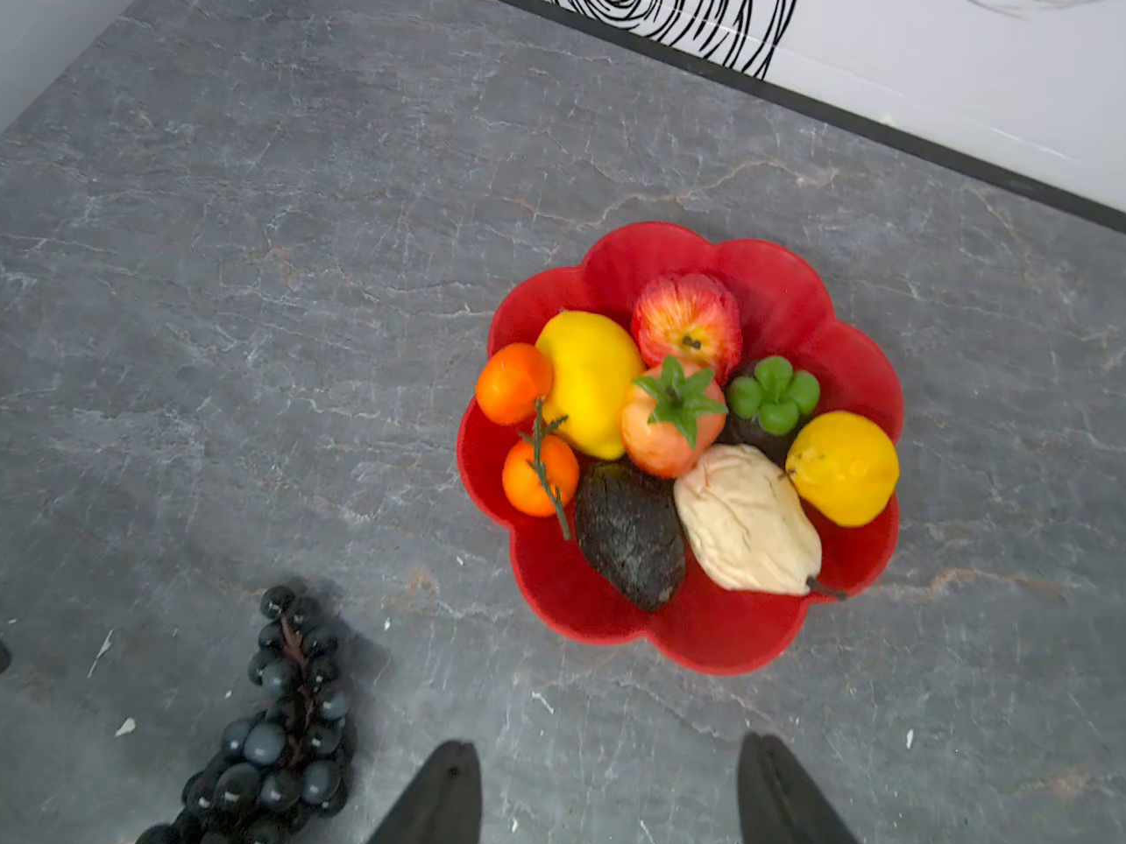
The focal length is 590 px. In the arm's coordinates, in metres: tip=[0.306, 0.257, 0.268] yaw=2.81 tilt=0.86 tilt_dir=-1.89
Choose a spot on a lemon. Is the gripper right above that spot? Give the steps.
Lemon: at (845, 461)
Spot straight below the gripper: (608, 710)
Error right in the image ≈ 0.121 m
Error up in the image ≈ 0.108 m
Image right, in the arm's axes = (cos(yaw), sin(yaw)) = (cos(2.81), sin(2.81)) = (-0.946, 0.326)
Image up, in the arm's axes = (-sin(yaw), cos(yaw)) = (-0.326, -0.946)
Move = error right × image right + error up × image up = 0.121 × (-0.946, 0.326) + 0.108 × (-0.326, -0.946) = (-0.150, -0.063) m
New position = tip + move = (0.306, 0.257) + (-0.150, -0.063) = (0.156, 0.194) m
Distance to move = √((-0.150)² + (-0.063)²) = 0.163 m
Lined up (within 0.02 m)? 0.163 ≥ 0.02, so no
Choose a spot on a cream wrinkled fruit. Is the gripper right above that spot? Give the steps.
Cream wrinkled fruit: at (751, 534)
Spot straight below the gripper: (608, 710)
Error right in the image ≈ 0.074 m
Error up in the image ≈ 0.077 m
Image right, in the arm's axes = (cos(yaw), sin(yaw)) = (cos(2.81), sin(2.81)) = (-0.946, 0.326)
Image up, in the arm's axes = (-sin(yaw), cos(yaw)) = (-0.326, -0.946)
Move = error right × image right + error up × image up = 0.074 × (-0.946, 0.326) + 0.077 × (-0.326, -0.946) = (-0.095, -0.049) m
New position = tip + move = (0.306, 0.257) + (-0.095, -0.049) = (0.211, 0.208) m
Distance to move = √((-0.095)² + (-0.049)²) = 0.107 m
Lined up (within 0.02 m)? 0.107 ≥ 0.02, so no
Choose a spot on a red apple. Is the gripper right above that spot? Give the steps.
Red apple: at (687, 322)
Spot straight below the gripper: (608, 710)
Error right in the image ≈ 0.047 m
Error up in the image ≈ 0.189 m
Image right, in the arm's axes = (cos(yaw), sin(yaw)) = (cos(2.81), sin(2.81)) = (-0.946, 0.326)
Image up, in the arm's axes = (-sin(yaw), cos(yaw)) = (-0.326, -0.946)
Move = error right × image right + error up × image up = 0.047 × (-0.946, 0.326) + 0.189 × (-0.326, -0.946) = (-0.106, -0.163) m
New position = tip + move = (0.306, 0.257) + (-0.106, -0.163) = (0.200, 0.094) m
Distance to move = √((-0.106)² + (-0.163)²) = 0.194 m
Lined up (within 0.02 m)? 0.194 ≥ 0.02, so no
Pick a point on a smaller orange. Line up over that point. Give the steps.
Smaller orange: at (517, 377)
Spot straight below the gripper: (608, 710)
Error right in the image ≈ -0.047 m
Error up in the image ≈ 0.154 m
Image right, in the arm's axes = (cos(yaw), sin(yaw)) = (cos(2.81), sin(2.81)) = (-0.946, 0.326)
Image up, in the arm's axes = (-sin(yaw), cos(yaw)) = (-0.326, -0.946)
Move = error right × image right + error up × image up = -0.047 × (-0.946, 0.326) + 0.154 × (-0.326, -0.946) = (-0.006, -0.161) m
New position = tip + move = (0.306, 0.257) + (-0.006, -0.161) = (0.300, 0.096) m
Distance to move = √((-0.006)² + (-0.161)²) = 0.161 m
Lined up before the move (within 0.02 m)? 0.161 ≥ 0.02, so no
